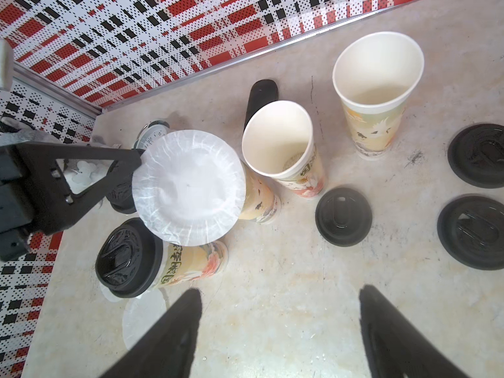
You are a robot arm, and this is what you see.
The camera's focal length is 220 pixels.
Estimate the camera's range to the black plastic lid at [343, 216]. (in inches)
13.7 in.
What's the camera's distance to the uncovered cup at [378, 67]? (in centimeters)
26.2 cm.
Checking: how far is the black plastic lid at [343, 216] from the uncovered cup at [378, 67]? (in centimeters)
19.9 cm.
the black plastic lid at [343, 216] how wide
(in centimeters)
8.6 cm.
